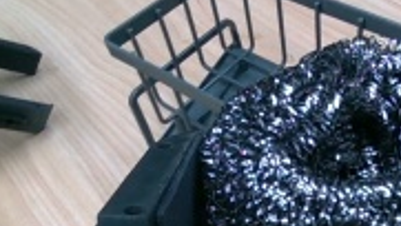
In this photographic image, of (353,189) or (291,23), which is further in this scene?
(291,23)

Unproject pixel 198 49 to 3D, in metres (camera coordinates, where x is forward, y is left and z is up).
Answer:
(0.309, 0.000, 0.039)

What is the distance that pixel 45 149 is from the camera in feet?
1.195

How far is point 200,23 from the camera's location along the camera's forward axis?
1.413ft

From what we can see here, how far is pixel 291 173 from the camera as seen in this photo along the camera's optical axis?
0.076 metres

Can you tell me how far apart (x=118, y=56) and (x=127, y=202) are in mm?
188

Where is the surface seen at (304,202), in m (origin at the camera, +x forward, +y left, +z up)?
(0.071, -0.016, -0.014)

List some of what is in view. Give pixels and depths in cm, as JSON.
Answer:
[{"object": "basket", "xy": [162, 72], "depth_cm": 23.5}, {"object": "round steel-wool scourer", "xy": [348, 196], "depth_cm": 7.0}]

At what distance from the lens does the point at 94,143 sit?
0.359 metres

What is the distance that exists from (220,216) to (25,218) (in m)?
0.272

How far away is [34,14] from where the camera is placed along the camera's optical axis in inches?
19.35

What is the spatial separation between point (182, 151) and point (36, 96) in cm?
34.0

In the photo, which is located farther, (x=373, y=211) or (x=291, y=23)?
(x=291, y=23)

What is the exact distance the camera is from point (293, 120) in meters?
0.085

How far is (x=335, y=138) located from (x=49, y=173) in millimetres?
295

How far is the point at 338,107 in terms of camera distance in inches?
3.34

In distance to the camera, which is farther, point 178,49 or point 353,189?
point 178,49

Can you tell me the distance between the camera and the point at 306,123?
0.084 metres
